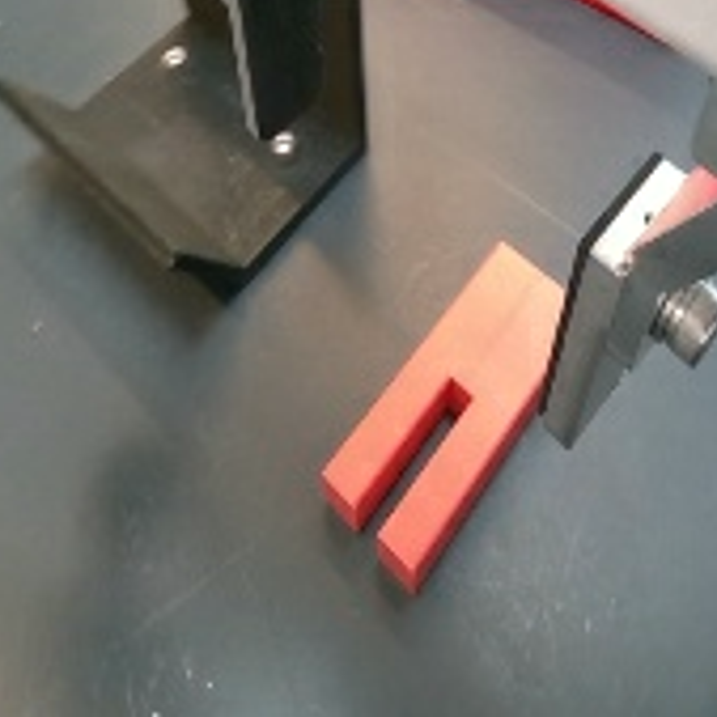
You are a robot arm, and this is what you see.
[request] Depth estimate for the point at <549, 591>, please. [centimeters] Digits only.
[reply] 21.1
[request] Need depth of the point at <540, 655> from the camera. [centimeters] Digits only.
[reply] 20.3
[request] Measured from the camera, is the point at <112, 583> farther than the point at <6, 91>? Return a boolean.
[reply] false
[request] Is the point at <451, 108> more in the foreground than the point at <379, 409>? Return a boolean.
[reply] false
